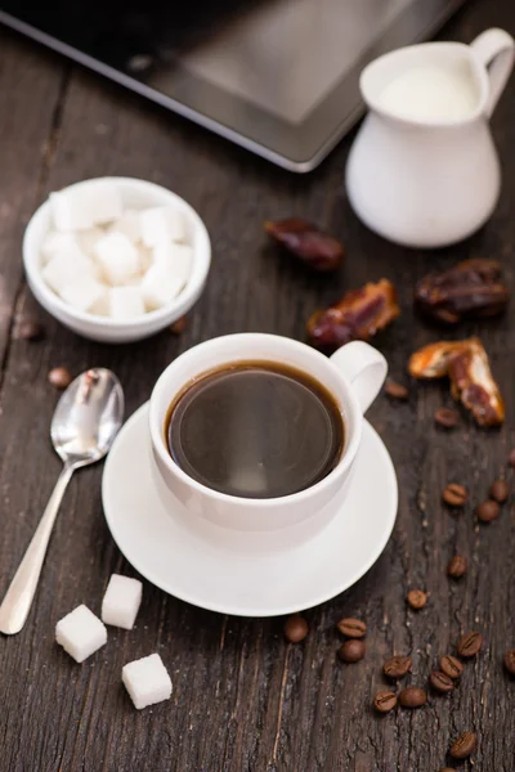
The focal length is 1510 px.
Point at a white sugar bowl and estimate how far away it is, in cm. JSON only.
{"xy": [131, 203], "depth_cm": 78.9}
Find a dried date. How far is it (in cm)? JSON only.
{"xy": [354, 317], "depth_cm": 77.9}
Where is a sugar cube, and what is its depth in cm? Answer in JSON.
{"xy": [85, 206], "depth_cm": 76.9}
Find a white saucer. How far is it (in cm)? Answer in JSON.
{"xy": [233, 568], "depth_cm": 67.4}
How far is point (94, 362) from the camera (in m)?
0.771
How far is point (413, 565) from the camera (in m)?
0.713
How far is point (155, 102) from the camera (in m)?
0.884
